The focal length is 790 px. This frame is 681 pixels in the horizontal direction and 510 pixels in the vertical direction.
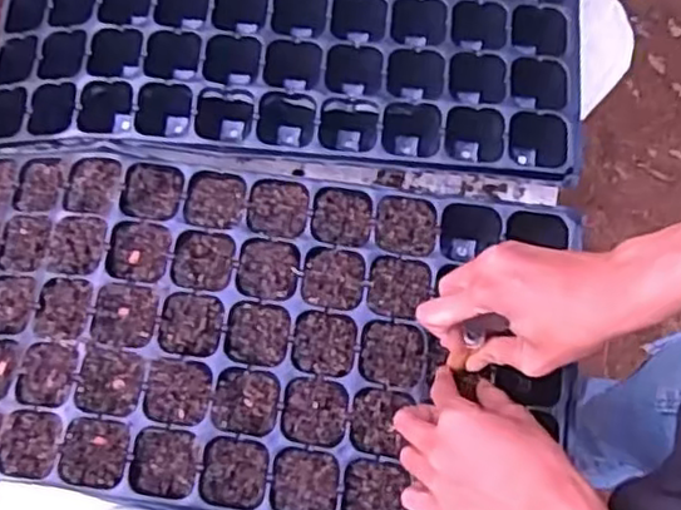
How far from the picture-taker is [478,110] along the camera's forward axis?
2.180 ft

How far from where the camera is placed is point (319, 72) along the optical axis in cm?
69.1

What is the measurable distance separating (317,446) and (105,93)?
345 millimetres

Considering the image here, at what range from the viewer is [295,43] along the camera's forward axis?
0.680 m

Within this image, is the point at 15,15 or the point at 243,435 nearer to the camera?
the point at 243,435

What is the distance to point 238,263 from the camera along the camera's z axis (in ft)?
2.062

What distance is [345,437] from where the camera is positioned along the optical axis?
23.34 inches

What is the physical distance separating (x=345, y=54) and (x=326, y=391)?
0.948 feet

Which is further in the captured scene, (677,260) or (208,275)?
(208,275)

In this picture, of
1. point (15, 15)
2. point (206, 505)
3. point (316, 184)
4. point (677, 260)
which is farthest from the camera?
point (15, 15)

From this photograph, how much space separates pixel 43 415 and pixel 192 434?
116mm

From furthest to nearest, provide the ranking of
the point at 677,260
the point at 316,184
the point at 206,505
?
the point at 316,184 → the point at 206,505 → the point at 677,260

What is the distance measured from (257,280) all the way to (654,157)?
1271mm

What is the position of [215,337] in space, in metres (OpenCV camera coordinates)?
(-0.097, 0.064, 0.616)

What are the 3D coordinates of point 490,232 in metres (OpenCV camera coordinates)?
(0.123, -0.019, 0.655)

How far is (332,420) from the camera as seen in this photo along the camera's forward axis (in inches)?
23.50

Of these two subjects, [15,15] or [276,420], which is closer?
[276,420]

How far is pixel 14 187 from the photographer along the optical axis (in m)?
0.671

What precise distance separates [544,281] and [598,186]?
3.833 feet

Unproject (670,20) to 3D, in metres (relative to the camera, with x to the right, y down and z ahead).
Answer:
(0.727, -0.517, 1.760)

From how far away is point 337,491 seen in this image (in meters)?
0.581

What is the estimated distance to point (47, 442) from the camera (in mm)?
591

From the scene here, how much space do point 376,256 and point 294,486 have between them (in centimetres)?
18.5
